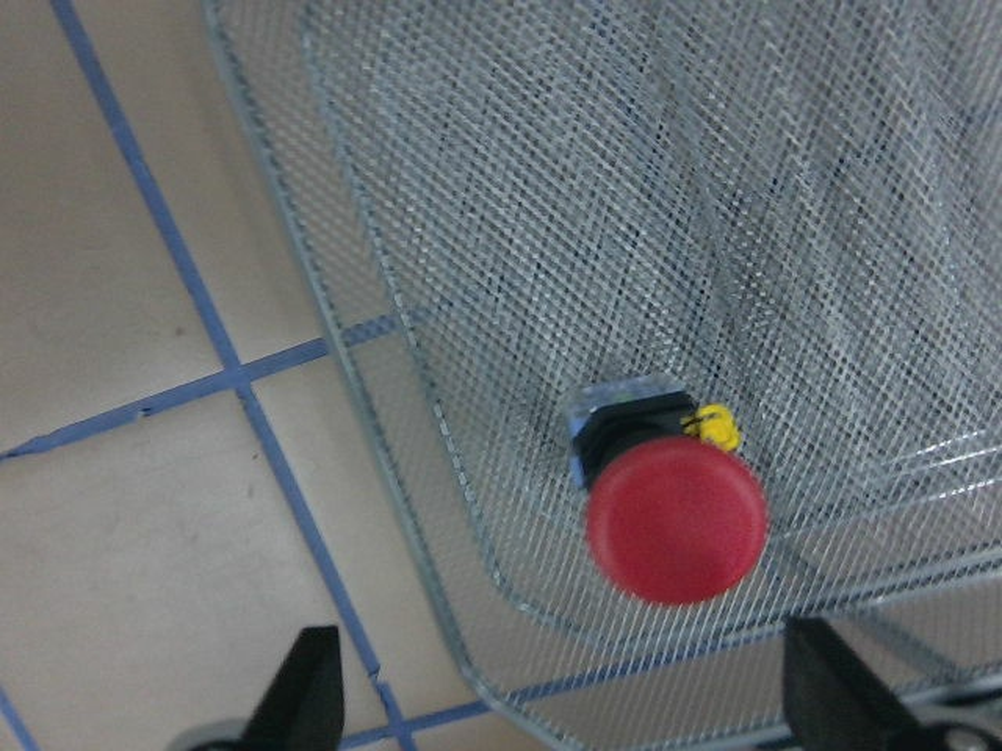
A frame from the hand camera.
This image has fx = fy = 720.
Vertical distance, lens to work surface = 36.4 cm
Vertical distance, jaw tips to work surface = 22.6 cm
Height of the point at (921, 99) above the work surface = 2.1 cm
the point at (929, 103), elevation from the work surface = 2.1 cm
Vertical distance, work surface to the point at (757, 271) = 2.8 cm
